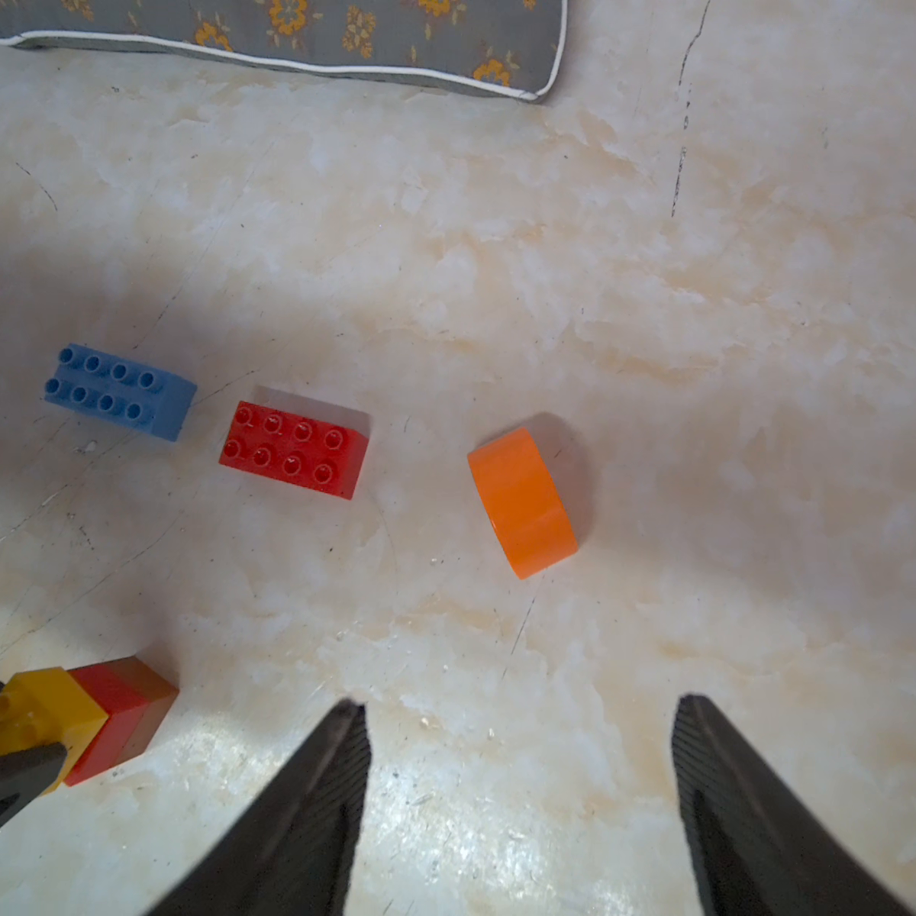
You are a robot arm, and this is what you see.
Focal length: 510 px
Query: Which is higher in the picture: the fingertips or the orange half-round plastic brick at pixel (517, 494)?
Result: the orange half-round plastic brick at pixel (517, 494)
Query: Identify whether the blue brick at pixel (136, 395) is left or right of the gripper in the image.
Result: left
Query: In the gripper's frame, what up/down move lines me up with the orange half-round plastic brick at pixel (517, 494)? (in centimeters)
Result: down by 3.1 centimeters
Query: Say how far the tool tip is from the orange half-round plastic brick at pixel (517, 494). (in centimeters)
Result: around 13.8 centimeters
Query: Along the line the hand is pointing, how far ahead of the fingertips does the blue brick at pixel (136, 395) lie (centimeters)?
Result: around 18.7 centimeters
